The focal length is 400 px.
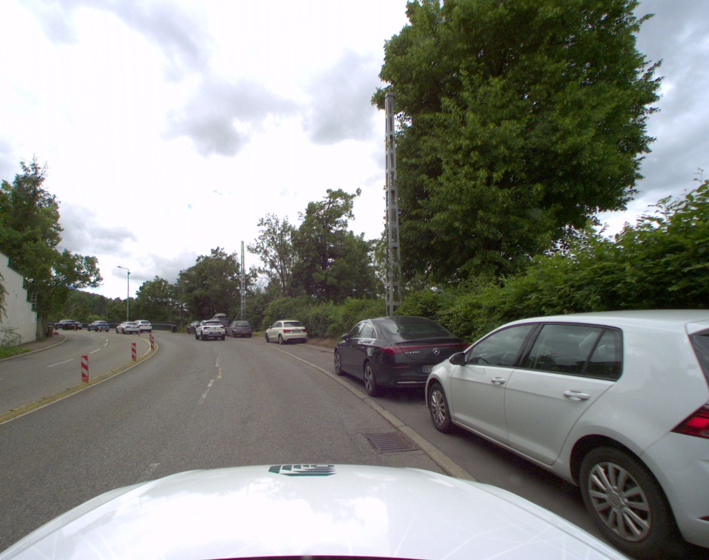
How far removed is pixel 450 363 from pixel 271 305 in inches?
1229

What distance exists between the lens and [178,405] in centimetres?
664

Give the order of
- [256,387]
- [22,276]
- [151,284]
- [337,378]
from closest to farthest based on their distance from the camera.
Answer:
[256,387]
[337,378]
[22,276]
[151,284]

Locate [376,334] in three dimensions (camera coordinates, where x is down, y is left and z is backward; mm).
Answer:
(1023, -345, -7578)

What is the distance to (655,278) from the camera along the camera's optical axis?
4.80m

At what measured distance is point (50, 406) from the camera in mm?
6476

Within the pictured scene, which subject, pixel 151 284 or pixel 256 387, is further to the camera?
pixel 151 284

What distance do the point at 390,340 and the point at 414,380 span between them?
0.84 m

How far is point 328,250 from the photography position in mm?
29442

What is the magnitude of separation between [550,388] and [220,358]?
14084 mm

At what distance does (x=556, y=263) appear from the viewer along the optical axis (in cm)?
673

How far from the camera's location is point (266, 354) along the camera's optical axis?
16.6m

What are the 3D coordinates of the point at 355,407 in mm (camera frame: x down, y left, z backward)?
(2127, 31, -6684)

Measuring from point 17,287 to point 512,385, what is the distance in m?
28.3

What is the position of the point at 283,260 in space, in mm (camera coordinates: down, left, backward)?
(-2183, 8427, -45315)

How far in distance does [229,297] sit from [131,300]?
35122mm

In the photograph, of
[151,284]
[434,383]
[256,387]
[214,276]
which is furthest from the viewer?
[151,284]

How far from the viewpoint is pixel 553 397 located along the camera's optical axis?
126 inches

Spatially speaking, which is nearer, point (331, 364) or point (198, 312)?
point (331, 364)

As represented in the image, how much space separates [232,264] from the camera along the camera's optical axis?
4202 cm

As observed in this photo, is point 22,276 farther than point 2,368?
Yes

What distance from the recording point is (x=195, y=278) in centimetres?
4526

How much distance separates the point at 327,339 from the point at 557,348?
1790 cm
